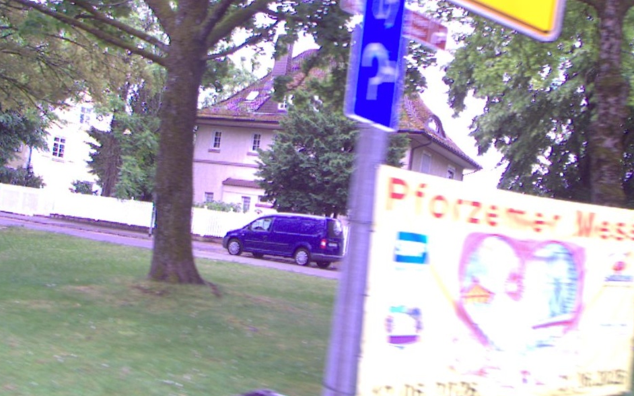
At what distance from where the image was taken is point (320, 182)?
28824 millimetres

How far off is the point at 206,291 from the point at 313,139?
63.6ft

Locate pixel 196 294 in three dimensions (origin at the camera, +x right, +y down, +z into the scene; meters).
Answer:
(-1.82, 1.43, 10.11)

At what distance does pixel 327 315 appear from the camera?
10.1 metres

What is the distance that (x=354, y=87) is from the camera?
4138mm

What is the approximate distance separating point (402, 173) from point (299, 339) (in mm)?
3834

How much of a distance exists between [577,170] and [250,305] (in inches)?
830

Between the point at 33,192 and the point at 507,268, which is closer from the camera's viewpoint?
the point at 507,268

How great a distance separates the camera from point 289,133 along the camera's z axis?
3235cm

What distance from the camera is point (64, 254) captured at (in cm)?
1571

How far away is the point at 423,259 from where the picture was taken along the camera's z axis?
4936 mm

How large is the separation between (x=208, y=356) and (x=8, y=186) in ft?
124

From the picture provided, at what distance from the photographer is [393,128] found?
454 cm

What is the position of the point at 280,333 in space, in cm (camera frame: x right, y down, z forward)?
(-45, 166, 835)

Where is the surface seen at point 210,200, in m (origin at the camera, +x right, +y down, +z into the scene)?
(-6.57, 0.19, 41.60)

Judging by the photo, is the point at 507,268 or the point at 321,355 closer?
the point at 507,268

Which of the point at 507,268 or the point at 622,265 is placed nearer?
the point at 507,268

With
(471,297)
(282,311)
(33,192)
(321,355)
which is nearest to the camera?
(471,297)

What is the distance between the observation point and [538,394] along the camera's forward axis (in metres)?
5.61

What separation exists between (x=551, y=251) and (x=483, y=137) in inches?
877

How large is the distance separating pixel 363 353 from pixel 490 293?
132 centimetres

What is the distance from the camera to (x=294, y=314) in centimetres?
991

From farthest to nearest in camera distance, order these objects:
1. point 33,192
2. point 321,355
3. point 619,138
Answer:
point 33,192
point 619,138
point 321,355
